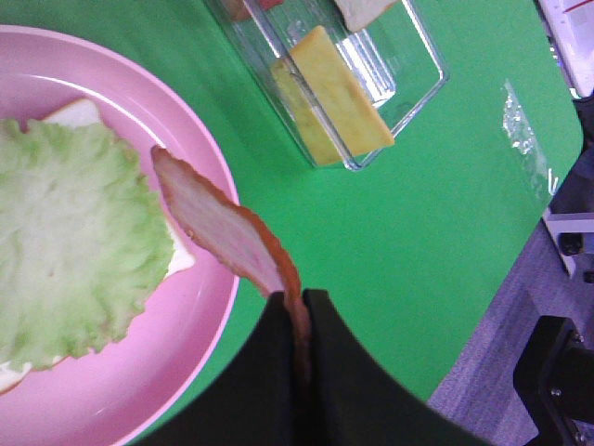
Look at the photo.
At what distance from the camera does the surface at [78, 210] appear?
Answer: Somewhere near 22.9 centimeters.
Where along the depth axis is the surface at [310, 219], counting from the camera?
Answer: Looks like 34.4 centimeters.
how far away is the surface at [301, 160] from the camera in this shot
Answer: Its depth is about 34.2 centimeters.
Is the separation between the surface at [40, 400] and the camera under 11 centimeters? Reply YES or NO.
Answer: NO
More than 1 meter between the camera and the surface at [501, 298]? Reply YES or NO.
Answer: YES
